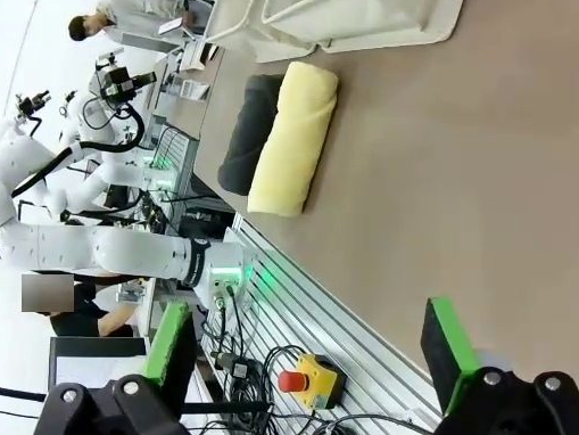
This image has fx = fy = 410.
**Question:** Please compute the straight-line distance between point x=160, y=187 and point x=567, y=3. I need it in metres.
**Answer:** 2.10

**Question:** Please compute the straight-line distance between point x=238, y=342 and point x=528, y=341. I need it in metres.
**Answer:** 0.88

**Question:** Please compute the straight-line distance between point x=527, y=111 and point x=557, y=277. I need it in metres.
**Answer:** 0.14

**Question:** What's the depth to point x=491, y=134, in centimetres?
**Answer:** 33

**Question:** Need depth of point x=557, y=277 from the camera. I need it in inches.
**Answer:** 10

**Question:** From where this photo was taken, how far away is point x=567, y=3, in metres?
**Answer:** 0.27

